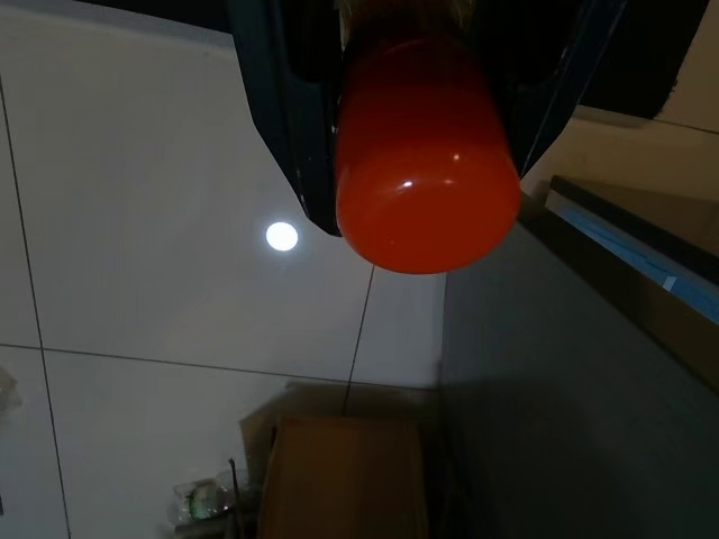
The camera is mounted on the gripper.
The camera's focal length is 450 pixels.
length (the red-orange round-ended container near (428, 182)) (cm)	3.9
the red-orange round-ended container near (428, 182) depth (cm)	5.9
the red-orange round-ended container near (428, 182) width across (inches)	1.0
